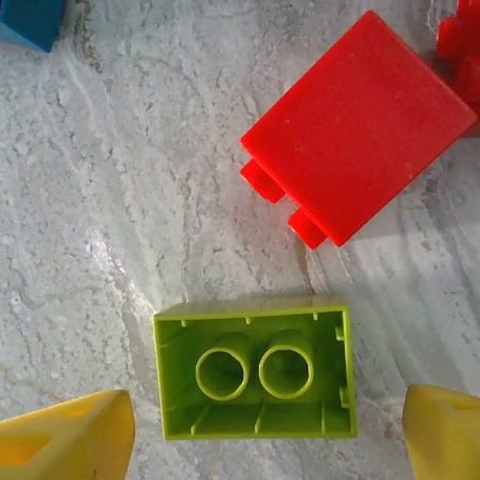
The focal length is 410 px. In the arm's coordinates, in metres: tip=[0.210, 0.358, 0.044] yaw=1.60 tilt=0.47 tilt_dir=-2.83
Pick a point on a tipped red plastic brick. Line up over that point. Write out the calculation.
Tipped red plastic brick: at (357, 126)
Spot straight below the gripper: (272, 396)
Offset right in the picture ≈ 0.021 m
Offset up in the picture ≈ 0.060 m
Picture right, in the arm's axes = (cos(yaw), sin(yaw)) = (cos(1.60), sin(1.60)) = (-0.029, 1.000)
Picture up, in the arm's axes = (-sin(yaw), cos(yaw)) = (-1.000, -0.029)
Move = offset right × picture right + offset up × picture up = 0.021 × (-0.029, 1.000) + 0.060 × (-1.000, -0.029) = (-0.061, 0.019) m
Target = tip + move = (0.210, 0.358) + (-0.061, 0.019) = (0.149, 0.377) m
Distance to move = √((-0.061)² + 0.019²) = 0.064 m
Lined up already (within 0.02 m)? 0.064 ≥ 0.02, so no
